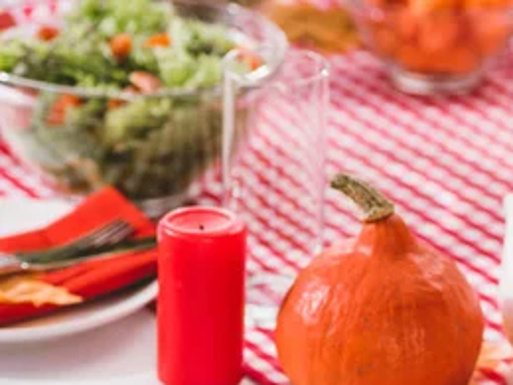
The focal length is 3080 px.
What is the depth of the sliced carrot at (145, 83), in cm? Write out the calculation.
Opposite edges: (130, 74), (159, 91)
Physical size ≈ 2.3 cm
Size in pixels = √((159 − 130)² + (91 − 74)²) = 34 px
Depth = focal length × physical size ÷ size in pixels = 3080 × 2.3 ÷ 34 = 208.4 cm
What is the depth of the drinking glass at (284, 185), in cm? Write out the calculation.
Opposite edges: (280, 66), (271, 327)
Physical size ≈ 16.4 cm
Size in pixels = √((280 − 271)² + (327 − 66)²) = 261 px
Depth = focal length × physical size ÷ size in pixels = 3080 × 16.4 ÷ 261 = 193.5 cm
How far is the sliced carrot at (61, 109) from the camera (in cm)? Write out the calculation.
Opposite edges: (74, 95), (47, 124)
Physical size ≈ 2.6 cm
Size in pixels = √((74 − 47)² + (124 − 95)²) = 40 px
Depth = focal length × physical size ÷ size in pixels = 3080 × 2.6 ÷ 40 = 200.2 cm
